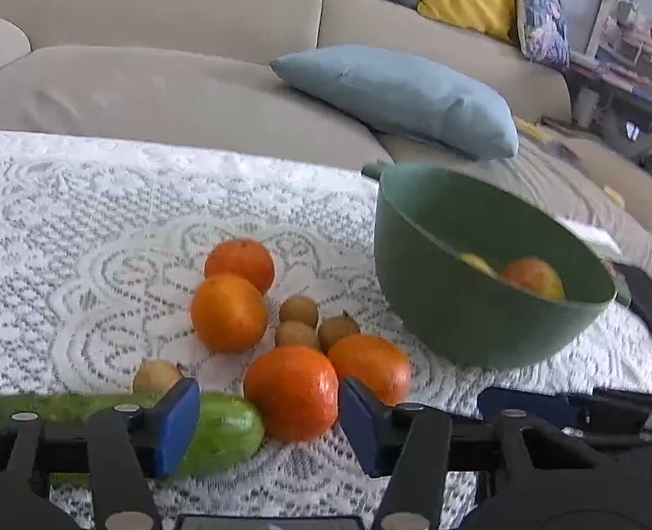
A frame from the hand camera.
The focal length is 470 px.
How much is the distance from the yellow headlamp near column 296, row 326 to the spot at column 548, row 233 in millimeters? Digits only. yellow headlamp not visible
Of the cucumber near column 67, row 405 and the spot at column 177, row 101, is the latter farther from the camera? yep
